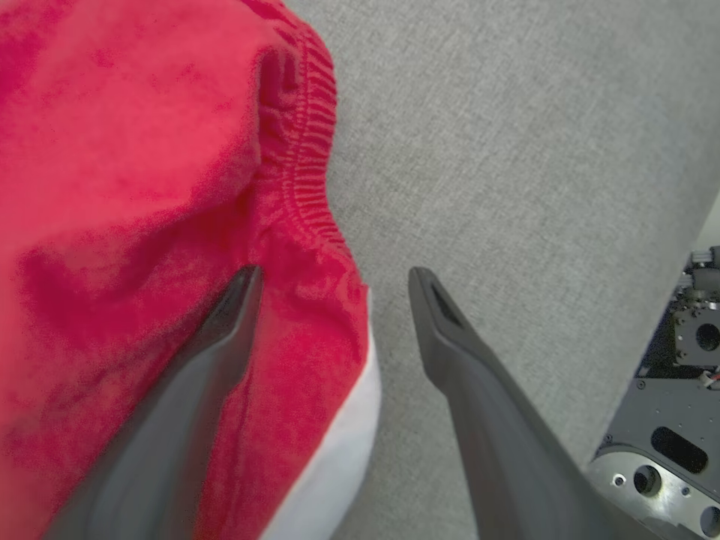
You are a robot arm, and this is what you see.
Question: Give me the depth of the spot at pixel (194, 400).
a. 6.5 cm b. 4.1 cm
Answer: a. 6.5 cm

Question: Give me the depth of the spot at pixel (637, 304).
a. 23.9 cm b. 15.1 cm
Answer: b. 15.1 cm

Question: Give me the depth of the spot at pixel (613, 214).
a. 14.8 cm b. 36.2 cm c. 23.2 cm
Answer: a. 14.8 cm

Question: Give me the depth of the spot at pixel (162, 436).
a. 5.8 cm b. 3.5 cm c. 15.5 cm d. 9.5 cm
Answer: a. 5.8 cm

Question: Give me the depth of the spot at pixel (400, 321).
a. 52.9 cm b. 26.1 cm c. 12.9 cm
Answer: c. 12.9 cm

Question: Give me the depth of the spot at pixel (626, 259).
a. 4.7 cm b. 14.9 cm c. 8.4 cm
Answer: b. 14.9 cm

